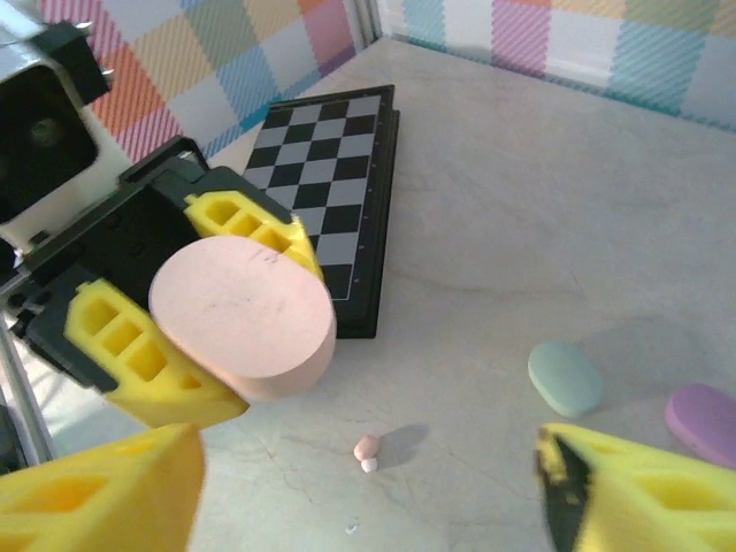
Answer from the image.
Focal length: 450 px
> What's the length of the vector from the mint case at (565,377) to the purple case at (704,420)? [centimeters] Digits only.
8.7
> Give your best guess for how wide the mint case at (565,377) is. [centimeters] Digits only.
5.8
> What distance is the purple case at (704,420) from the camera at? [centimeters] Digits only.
29.7
